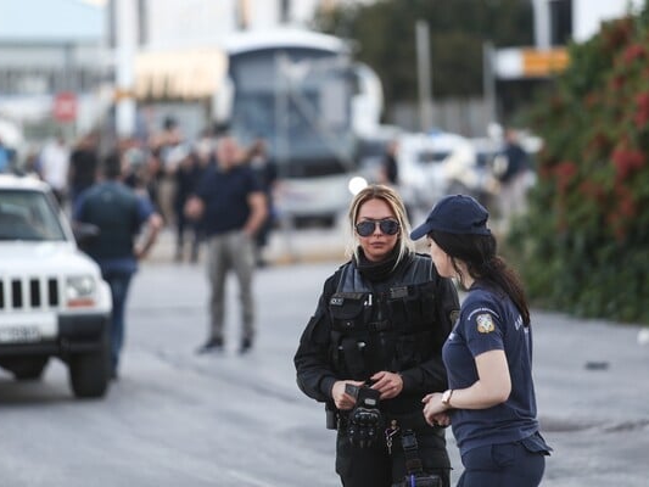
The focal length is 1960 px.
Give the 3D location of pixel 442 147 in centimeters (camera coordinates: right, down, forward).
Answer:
(330, -267, 5481)

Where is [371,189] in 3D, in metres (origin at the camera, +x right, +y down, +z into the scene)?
(0.17, -0.20, 7.16)

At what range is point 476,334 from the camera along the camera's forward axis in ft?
19.9

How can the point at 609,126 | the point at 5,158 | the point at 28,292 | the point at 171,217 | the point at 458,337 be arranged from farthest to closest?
the point at 171,217
the point at 5,158
the point at 609,126
the point at 28,292
the point at 458,337

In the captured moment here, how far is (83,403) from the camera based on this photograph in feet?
48.2

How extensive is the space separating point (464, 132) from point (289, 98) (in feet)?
121

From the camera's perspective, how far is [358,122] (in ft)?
184

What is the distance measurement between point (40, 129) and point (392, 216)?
3991 cm

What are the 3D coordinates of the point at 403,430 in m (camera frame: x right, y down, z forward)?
(0.28, 0.66, 6.92)

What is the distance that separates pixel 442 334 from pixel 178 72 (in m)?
42.3

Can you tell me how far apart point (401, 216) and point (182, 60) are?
138 feet

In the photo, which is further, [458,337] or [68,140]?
[68,140]

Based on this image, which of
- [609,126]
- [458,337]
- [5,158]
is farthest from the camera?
[5,158]

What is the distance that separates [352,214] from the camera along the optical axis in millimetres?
7114

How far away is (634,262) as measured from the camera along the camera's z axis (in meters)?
20.2

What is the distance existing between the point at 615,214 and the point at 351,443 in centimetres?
1375

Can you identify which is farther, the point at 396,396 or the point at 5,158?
the point at 5,158

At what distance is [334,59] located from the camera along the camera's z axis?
4257cm

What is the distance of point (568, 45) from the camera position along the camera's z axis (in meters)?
22.5

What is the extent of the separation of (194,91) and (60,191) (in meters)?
12.2

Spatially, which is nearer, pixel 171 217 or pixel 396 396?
pixel 396 396

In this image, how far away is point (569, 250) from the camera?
71.3ft

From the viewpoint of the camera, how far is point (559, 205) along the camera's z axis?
21.7m
